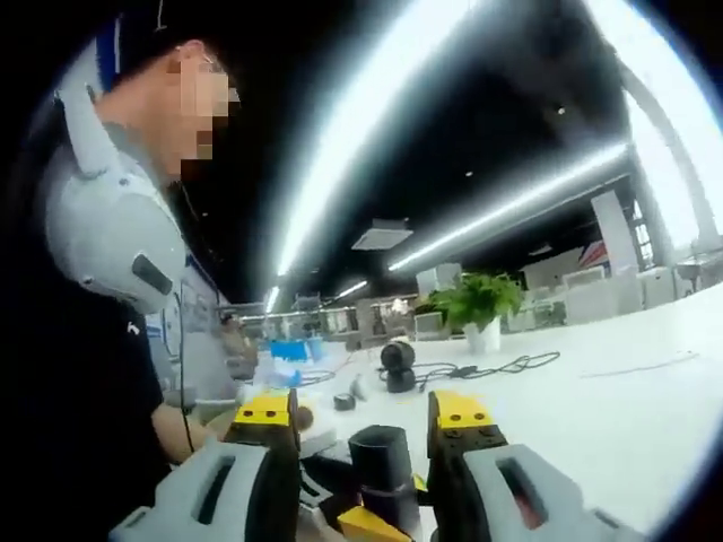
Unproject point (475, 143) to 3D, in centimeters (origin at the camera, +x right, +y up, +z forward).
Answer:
(113.7, 149.9, 217.7)

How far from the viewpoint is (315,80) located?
135.5 centimetres

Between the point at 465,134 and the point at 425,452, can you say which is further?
the point at 465,134

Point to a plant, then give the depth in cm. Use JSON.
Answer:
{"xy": [475, 311], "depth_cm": 80.8}

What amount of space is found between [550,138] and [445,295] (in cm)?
268.4

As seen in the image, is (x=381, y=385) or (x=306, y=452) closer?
(x=306, y=452)

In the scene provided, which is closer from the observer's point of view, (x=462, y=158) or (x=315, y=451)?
(x=315, y=451)

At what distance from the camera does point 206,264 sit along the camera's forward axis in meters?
3.57

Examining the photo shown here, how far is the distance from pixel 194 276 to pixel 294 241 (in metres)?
1.81

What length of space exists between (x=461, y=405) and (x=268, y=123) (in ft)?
7.82

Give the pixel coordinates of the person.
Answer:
[90, 338]

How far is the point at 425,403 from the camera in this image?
0.46 meters

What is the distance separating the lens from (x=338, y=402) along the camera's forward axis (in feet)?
1.68

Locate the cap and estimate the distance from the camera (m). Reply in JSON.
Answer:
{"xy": [384, 457], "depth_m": 0.106}

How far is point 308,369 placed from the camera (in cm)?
110.2

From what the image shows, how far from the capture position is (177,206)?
2.11 metres

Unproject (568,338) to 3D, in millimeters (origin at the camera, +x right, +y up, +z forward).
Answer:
(667, -202, 592)

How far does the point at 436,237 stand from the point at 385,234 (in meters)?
1.08

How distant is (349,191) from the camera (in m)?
2.92

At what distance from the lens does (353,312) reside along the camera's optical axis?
571.1 centimetres
